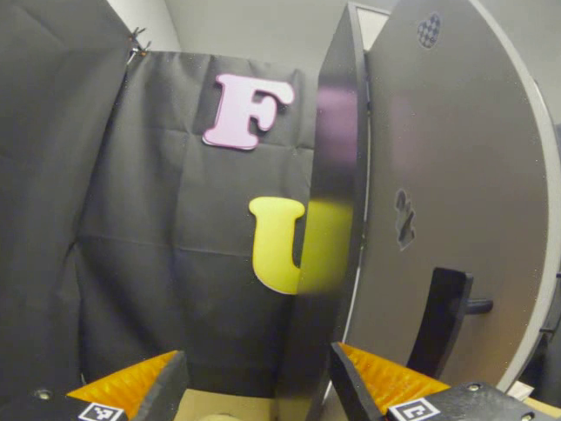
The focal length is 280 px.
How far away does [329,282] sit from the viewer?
0.407 meters

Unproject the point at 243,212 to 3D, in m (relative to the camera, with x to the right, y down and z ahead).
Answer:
(-0.116, 0.008, 0.859)

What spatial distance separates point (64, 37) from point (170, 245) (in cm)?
80.9

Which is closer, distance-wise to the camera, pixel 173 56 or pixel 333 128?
pixel 333 128

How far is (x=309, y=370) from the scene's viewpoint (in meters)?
0.401

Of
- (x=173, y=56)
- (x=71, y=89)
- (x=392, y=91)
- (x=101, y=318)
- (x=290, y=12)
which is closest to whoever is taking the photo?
(x=392, y=91)

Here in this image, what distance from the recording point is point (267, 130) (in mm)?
920

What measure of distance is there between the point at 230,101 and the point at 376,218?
0.783m

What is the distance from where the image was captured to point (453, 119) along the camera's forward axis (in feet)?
0.645

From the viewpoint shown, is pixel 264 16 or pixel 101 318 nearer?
pixel 101 318

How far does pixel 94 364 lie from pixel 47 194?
0.672 metres

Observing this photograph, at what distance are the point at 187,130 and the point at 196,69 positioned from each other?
32.1cm

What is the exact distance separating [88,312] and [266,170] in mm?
800

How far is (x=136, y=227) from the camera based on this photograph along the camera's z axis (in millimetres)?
772

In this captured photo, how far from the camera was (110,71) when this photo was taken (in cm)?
74.9

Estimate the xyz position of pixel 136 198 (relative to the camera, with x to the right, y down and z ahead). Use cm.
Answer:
(-44.6, -4.3, 78.6)

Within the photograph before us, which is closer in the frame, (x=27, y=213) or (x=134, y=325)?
(x=27, y=213)

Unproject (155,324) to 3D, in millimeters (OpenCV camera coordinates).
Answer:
(-385, 413, 744)

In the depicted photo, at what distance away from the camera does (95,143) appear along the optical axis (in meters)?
0.741

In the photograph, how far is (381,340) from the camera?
26.2cm

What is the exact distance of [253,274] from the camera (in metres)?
0.831

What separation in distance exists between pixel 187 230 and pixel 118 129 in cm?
47.4

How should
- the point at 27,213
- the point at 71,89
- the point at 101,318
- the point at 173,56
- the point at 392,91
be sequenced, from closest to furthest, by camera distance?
the point at 392,91 → the point at 27,213 → the point at 71,89 → the point at 101,318 → the point at 173,56
